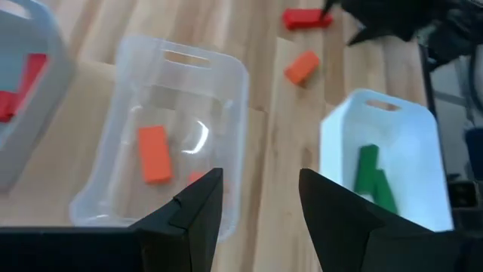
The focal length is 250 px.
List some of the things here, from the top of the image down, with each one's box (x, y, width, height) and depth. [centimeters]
red block: [282, 8, 51, 22], 41.3 cm
clear plastic bin: [70, 36, 179, 204], 33.9 cm
orange block: [285, 51, 34, 34], 38.5 cm
red block: [14, 54, 34, 60], 27.7 cm
white plastic bin: [320, 89, 134, 142], 37.4 cm
orange block: [138, 126, 35, 58], 27.1 cm
green block: [354, 144, 25, 51], 35.0 cm
green block: [373, 169, 25, 46], 35.0 cm

